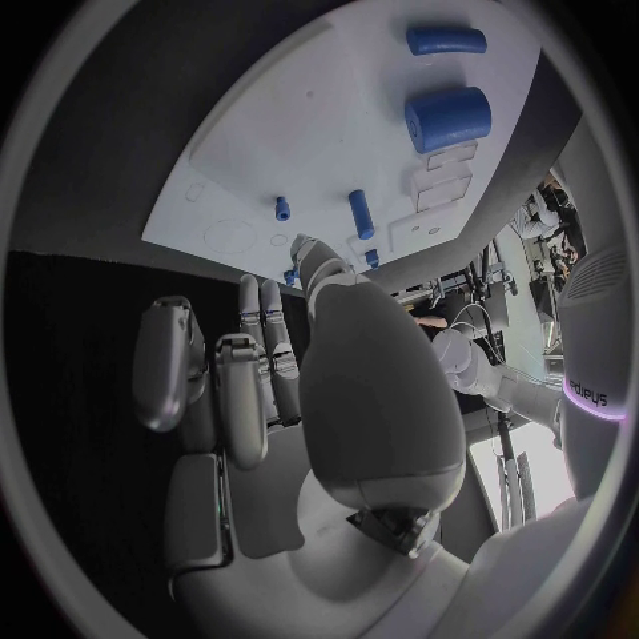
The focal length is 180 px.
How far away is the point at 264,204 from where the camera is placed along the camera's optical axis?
5.62 inches

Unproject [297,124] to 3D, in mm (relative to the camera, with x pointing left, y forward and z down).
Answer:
(11, 89, -100)

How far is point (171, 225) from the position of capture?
134 mm

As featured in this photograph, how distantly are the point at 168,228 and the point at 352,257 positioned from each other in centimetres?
28.1

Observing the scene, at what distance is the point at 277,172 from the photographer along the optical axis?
4.63 inches

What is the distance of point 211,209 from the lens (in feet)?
0.460

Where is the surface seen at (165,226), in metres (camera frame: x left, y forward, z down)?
(0.148, 0.131, -0.073)

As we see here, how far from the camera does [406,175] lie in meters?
0.152

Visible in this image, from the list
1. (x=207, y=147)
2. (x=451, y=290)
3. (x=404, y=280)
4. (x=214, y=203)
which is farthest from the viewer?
(x=451, y=290)

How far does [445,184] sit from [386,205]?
75 mm

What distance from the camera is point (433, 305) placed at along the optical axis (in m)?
1.401

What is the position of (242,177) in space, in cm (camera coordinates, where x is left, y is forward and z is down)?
(5.4, 11.1, -8.4)

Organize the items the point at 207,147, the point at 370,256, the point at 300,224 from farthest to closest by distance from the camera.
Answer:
1. the point at 370,256
2. the point at 300,224
3. the point at 207,147

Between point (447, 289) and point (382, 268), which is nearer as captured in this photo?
point (382, 268)

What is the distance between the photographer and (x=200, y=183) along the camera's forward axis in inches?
4.36

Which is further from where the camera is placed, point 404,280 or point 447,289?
point 447,289

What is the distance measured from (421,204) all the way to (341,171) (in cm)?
10.5

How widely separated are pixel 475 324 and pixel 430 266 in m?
1.215

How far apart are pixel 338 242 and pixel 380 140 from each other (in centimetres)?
15.2

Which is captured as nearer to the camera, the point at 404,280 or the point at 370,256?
the point at 370,256

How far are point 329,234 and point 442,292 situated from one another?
146.0 cm

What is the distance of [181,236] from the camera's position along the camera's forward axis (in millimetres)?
152

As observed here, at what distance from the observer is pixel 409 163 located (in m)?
0.137
